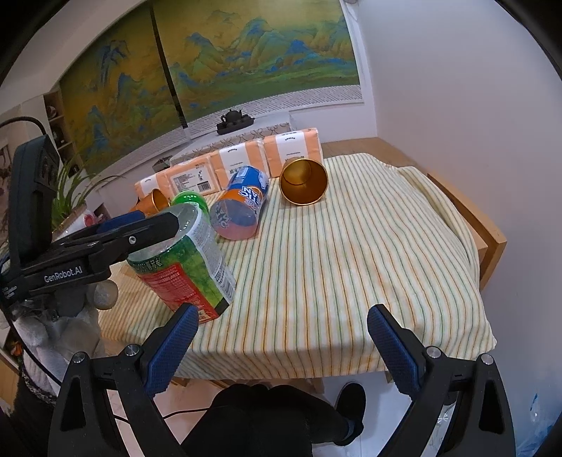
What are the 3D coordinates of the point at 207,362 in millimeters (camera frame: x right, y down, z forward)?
(-76, 122, 189)

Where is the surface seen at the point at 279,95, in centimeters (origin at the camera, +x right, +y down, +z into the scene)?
(-2.3, -115.7, 141.3)

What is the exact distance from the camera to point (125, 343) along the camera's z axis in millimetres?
196

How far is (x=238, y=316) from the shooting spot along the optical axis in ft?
0.66

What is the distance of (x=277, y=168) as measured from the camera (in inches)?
16.65

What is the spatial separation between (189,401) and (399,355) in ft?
3.63

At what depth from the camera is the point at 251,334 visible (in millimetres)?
182

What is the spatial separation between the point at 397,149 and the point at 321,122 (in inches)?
25.49

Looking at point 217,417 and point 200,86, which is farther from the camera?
point 200,86

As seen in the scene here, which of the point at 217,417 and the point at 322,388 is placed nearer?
the point at 217,417

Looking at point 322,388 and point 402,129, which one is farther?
point 402,129

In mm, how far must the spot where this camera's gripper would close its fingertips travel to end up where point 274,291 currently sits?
88

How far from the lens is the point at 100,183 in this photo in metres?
1.78

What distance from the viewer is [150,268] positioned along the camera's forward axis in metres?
0.14

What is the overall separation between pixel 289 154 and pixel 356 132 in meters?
1.53

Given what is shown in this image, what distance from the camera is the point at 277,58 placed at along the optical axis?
47.26 inches

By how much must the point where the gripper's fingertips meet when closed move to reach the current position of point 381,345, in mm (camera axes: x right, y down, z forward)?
(48, 13, -40)

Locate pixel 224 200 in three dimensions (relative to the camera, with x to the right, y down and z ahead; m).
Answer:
(-0.070, -0.053, 0.257)

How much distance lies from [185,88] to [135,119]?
58.5cm

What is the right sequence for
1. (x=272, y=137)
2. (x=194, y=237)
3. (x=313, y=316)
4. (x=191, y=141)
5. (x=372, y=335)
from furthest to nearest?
(x=191, y=141), (x=272, y=137), (x=313, y=316), (x=194, y=237), (x=372, y=335)

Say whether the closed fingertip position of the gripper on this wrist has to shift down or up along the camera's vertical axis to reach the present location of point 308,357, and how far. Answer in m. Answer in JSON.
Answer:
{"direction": "down", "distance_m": 0.062}

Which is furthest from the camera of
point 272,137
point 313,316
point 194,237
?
point 272,137

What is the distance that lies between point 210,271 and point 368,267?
0.500 ft

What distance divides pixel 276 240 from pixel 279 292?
0.276 feet

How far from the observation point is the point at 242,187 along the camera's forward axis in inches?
11.18

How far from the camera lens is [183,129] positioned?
1.54m

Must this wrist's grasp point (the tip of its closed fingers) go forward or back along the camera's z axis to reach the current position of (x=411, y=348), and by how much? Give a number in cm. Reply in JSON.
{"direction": "back", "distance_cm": 6.2}
